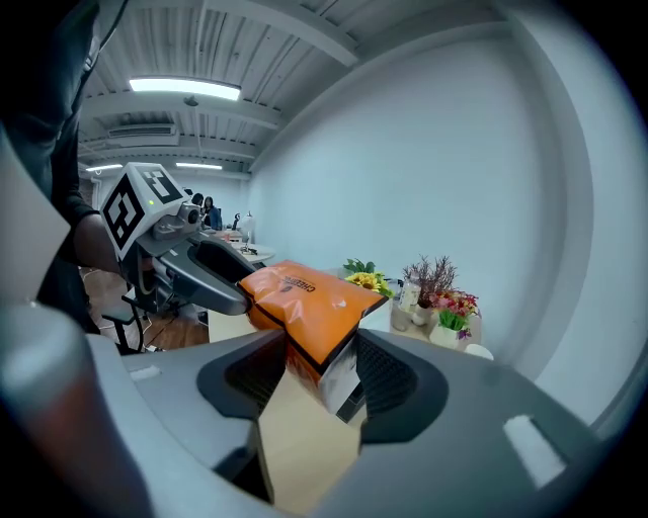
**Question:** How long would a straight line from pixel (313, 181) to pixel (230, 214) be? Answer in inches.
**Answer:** About 158.2 inches.

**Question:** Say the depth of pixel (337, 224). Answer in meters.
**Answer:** About 1.391 meters.

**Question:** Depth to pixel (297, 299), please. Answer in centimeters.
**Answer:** About 10.5 centimeters.

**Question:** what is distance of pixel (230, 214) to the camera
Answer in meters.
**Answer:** About 4.410 meters.

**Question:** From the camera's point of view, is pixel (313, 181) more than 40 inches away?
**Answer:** Yes.

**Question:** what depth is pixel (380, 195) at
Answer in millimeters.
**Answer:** About 1013 millimeters.

